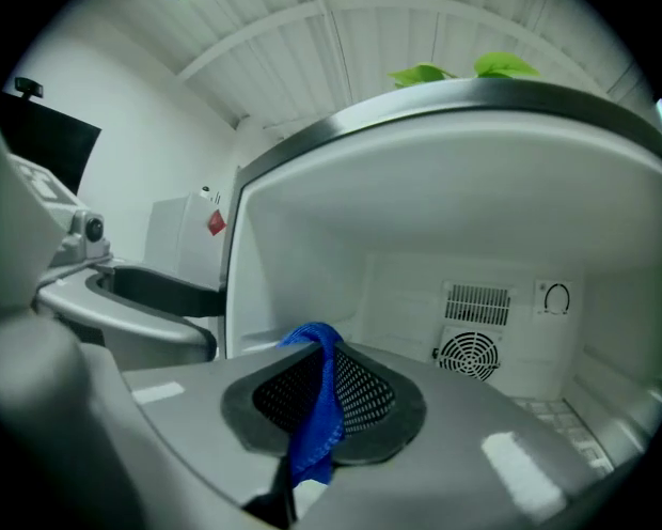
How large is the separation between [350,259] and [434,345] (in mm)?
174

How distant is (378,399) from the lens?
58mm

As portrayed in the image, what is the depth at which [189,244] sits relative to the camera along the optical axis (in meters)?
0.844

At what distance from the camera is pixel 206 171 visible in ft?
4.113

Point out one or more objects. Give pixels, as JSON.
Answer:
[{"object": "round fan grille", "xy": [472, 354]}, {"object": "cloth", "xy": [314, 420]}]

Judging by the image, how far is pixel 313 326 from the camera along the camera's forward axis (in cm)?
11.7

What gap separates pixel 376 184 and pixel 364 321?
9.10 inches

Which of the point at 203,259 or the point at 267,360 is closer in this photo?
the point at 267,360

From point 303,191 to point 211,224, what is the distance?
4.182 ft

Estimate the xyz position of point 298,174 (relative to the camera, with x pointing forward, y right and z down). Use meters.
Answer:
(0.074, -0.016, -0.045)

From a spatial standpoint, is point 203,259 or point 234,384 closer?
point 234,384

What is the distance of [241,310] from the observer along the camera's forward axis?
10.6 cm

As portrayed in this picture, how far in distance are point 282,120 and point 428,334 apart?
2541mm

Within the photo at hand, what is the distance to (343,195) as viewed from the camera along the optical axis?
0.081 meters

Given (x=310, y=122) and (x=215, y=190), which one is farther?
(x=310, y=122)

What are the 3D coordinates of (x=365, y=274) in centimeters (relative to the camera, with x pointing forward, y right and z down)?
(25.9, 5.7, 1.5)

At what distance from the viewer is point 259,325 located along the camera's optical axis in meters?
0.118

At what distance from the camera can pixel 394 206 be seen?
0.278 ft
